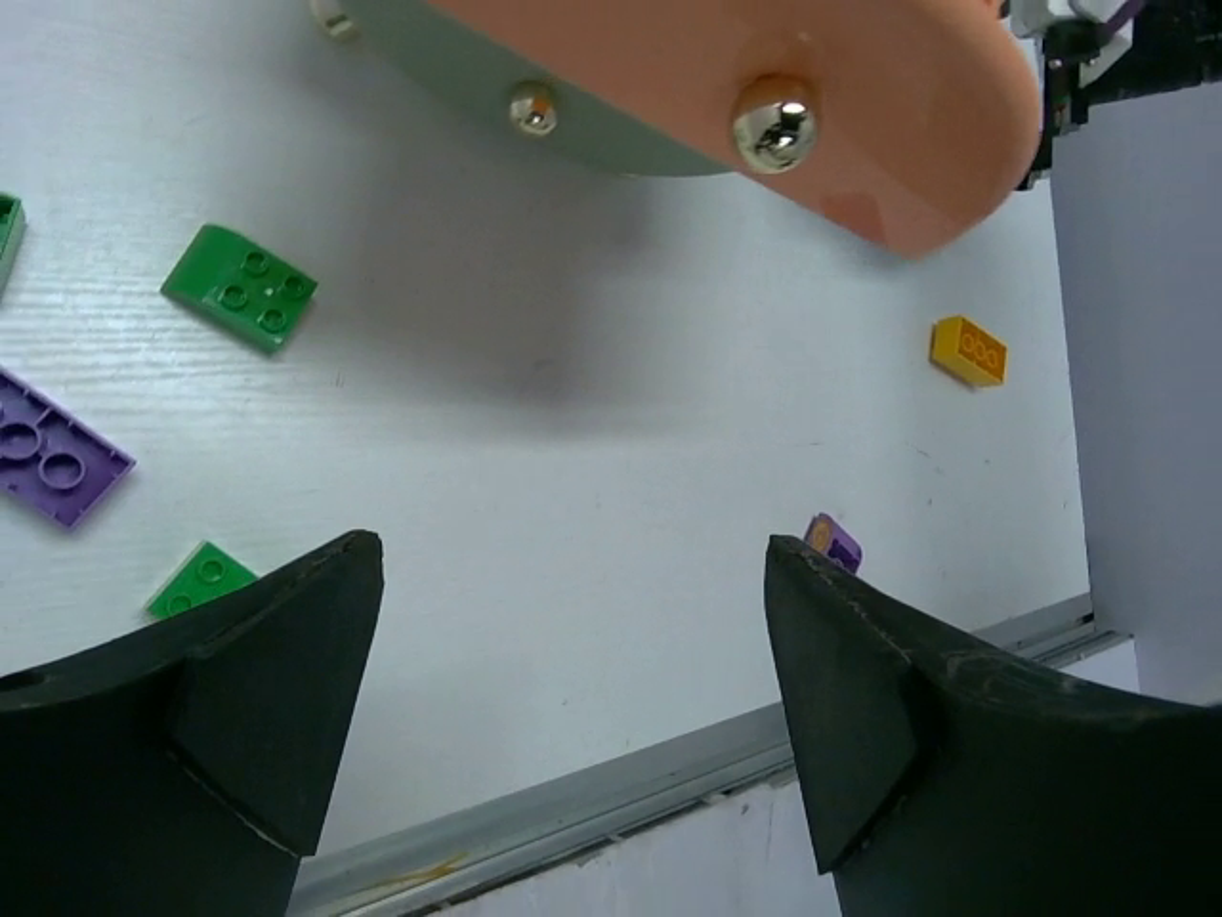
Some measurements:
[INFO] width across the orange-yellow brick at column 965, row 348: 1.5 in
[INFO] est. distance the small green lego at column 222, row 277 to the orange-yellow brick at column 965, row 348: 19.4 in
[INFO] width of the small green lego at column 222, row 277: 1.3 in
